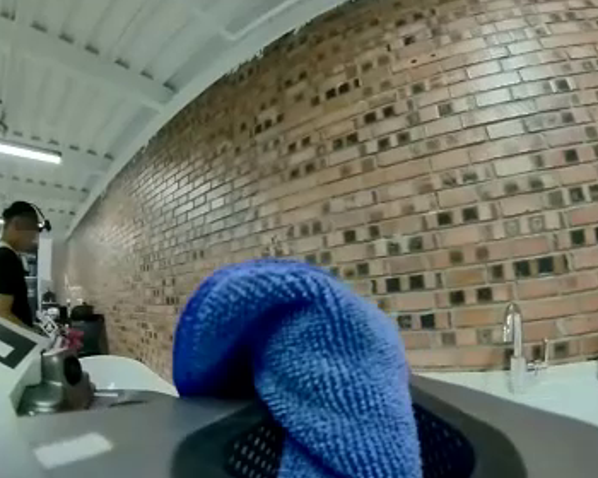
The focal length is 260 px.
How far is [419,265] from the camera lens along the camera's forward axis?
28.48 inches

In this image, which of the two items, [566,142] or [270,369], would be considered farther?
[566,142]

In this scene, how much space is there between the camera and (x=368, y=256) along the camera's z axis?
0.83m

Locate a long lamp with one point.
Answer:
(5,145)

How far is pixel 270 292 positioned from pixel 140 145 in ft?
9.52

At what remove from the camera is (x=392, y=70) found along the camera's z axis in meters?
0.83

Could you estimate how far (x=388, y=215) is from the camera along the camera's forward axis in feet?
2.62

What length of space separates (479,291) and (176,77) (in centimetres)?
255.2

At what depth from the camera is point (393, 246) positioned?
78.1 centimetres

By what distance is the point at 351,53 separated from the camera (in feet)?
3.14

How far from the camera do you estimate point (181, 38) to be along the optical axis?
1507 mm

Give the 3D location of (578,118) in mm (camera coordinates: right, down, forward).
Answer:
(791, -374, 441)

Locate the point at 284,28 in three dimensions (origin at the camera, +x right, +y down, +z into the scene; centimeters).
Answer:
(-13.0, -117.9, 123.9)

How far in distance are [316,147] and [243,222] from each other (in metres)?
0.49

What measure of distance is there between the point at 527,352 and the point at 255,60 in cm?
185.2

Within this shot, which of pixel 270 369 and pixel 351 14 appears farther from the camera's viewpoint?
pixel 351 14

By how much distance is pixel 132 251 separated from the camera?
2.17 metres

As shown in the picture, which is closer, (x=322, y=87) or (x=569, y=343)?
(x=569, y=343)
